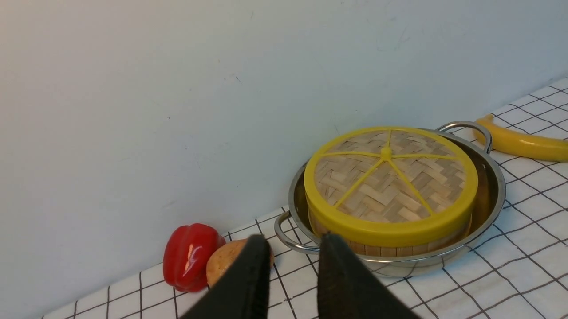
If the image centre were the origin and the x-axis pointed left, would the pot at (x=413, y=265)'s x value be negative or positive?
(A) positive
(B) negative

(B) negative

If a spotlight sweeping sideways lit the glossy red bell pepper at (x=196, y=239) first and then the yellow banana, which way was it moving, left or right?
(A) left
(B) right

(B) right

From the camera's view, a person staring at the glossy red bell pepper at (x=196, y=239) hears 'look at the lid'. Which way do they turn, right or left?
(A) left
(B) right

(B) right

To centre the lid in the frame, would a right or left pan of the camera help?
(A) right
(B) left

(A) right

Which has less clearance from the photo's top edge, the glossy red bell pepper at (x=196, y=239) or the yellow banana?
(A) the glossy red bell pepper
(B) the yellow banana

(B) the yellow banana

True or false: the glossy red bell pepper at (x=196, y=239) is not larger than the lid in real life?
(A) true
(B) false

(A) true

